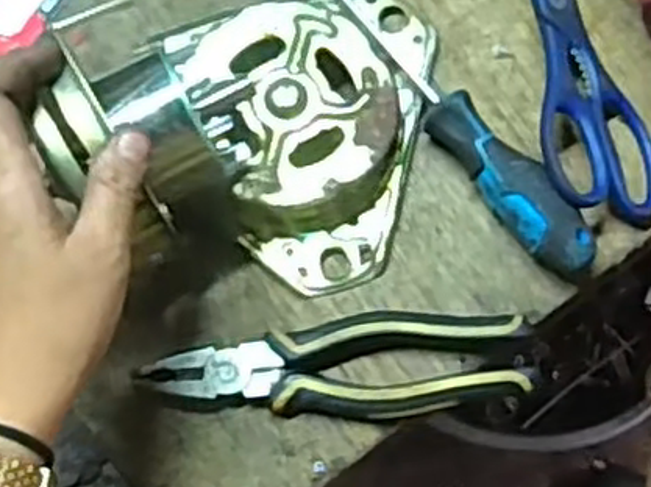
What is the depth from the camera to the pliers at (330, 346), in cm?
50.8
